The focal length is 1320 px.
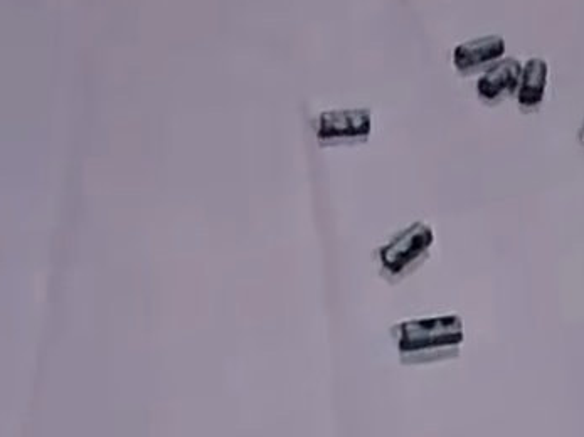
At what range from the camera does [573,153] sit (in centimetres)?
48.3

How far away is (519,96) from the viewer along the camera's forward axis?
0.502m

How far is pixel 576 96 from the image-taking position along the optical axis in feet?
1.655

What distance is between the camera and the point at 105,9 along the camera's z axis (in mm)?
941

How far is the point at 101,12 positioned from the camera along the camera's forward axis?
944 millimetres

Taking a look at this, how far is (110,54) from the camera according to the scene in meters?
0.978
